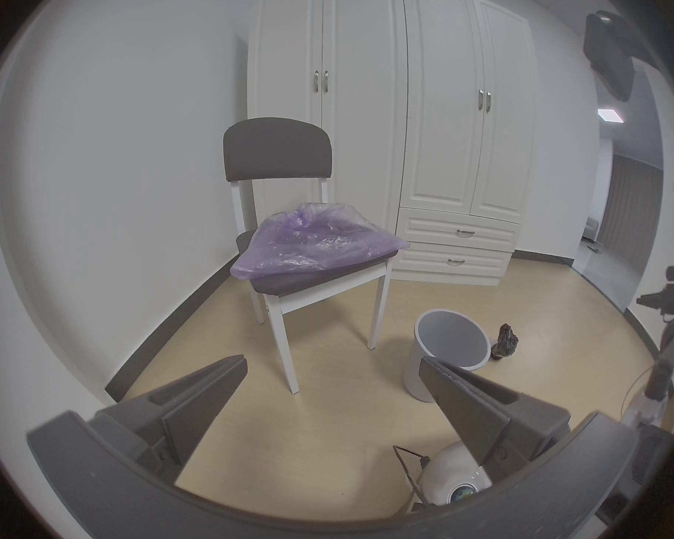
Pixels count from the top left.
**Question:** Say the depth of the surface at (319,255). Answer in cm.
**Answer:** 35.5 centimetres

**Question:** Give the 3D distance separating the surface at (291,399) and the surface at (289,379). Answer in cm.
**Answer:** 9.9 centimetres

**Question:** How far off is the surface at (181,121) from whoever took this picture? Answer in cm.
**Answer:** 55.4 centimetres

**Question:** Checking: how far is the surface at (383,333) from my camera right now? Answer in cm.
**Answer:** 79.0 centimetres

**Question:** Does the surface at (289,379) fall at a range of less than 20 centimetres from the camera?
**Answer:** no

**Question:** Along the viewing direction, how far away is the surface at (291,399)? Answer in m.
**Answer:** 0.529 metres

